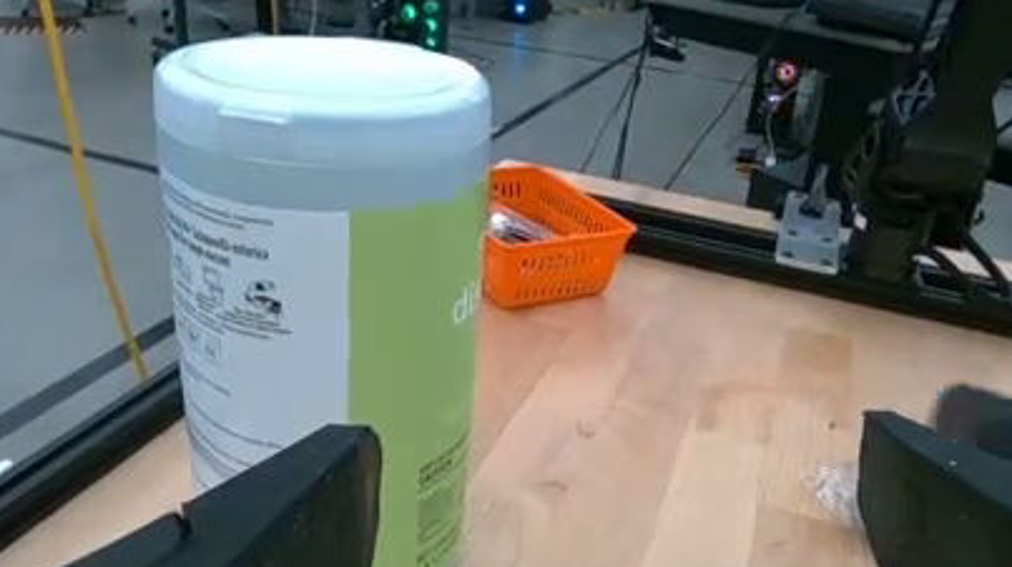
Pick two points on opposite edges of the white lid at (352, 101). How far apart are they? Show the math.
Actual span: about 9.8 cm
Edges: (156, 97), (487, 105)
Span in pixels = sqrt((487 - 156)^2 + (105 - 97)^2) = 331 px
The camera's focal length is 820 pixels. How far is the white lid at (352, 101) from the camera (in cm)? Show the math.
Depth = focal length * actual span / span in pixels = 820 * 9.8 / 331 = 24.3 cm
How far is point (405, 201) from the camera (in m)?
0.242
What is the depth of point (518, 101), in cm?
412.0
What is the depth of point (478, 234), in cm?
27.8
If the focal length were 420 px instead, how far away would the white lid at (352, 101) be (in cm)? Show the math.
Depth = focal length * actual span / span in pixels = 420 * 9.8 / 331 = 12.4 cm
